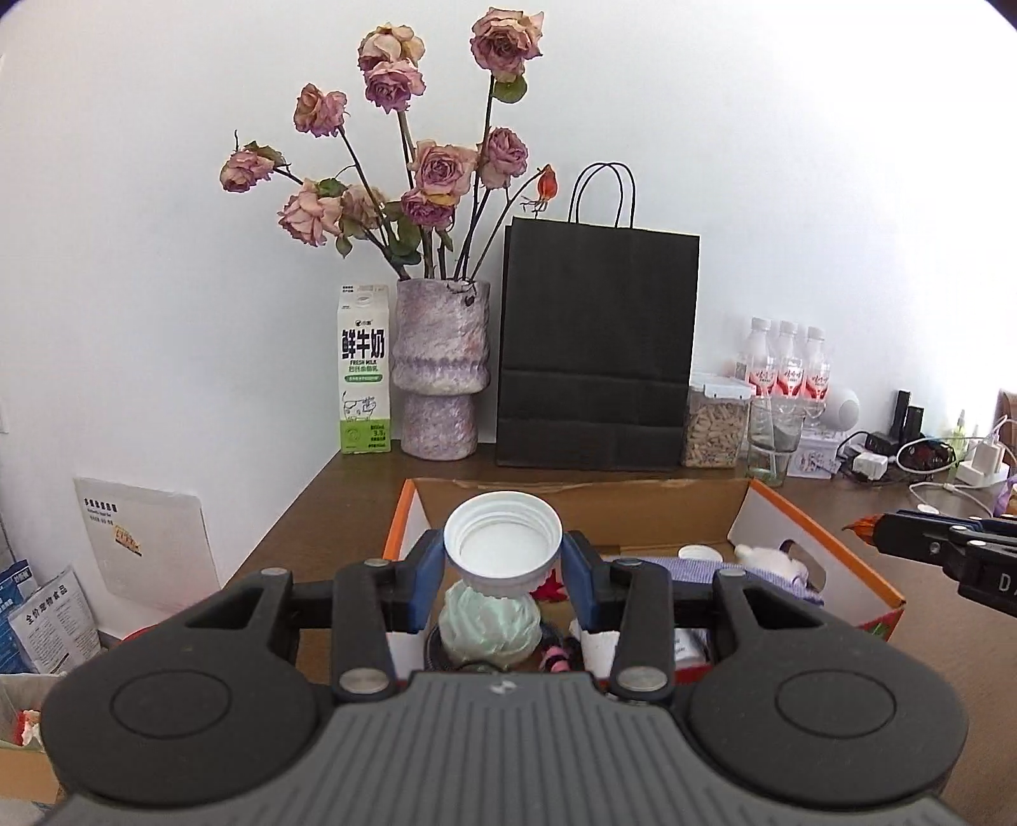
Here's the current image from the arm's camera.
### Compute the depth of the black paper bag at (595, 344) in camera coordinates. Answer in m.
0.603m

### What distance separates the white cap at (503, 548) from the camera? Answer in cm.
15.3cm

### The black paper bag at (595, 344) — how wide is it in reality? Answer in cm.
25.4cm

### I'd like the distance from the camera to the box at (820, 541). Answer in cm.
31.1cm

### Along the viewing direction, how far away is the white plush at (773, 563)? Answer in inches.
12.1in

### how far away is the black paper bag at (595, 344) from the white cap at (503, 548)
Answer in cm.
48.8cm

